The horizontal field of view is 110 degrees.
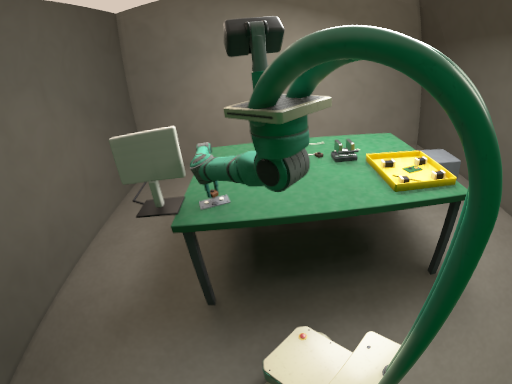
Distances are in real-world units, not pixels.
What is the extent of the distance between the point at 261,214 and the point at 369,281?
105.9 cm

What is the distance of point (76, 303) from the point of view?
5.873ft

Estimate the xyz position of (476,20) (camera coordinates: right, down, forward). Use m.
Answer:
(2.684, -2.088, 1.960)

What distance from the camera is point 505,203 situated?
2140 millimetres

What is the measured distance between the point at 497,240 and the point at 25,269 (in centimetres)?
426.4

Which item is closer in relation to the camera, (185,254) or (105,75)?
(185,254)

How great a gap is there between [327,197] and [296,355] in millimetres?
883

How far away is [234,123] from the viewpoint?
13.142 feet

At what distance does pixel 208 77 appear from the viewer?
3655 millimetres

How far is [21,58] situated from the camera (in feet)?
4.894

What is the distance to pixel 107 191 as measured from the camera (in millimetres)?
3041

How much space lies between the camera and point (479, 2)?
177.9cm

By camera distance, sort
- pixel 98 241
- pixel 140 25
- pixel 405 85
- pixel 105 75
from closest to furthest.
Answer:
1. pixel 98 241
2. pixel 105 75
3. pixel 140 25
4. pixel 405 85

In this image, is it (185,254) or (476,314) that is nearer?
(476,314)

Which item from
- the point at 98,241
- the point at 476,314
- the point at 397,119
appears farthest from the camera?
the point at 397,119

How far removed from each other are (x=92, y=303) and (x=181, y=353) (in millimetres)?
971

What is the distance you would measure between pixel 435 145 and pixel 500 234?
2.106 metres

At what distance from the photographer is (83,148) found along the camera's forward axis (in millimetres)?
2568

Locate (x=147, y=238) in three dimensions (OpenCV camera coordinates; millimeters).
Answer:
(-1122, 481, 2575)

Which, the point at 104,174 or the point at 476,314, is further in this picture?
the point at 104,174

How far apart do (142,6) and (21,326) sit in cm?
421.3

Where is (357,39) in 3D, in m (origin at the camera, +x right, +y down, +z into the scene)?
(0.156, -0.235, 0.343)

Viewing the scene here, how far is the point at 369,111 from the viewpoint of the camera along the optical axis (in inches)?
153.45
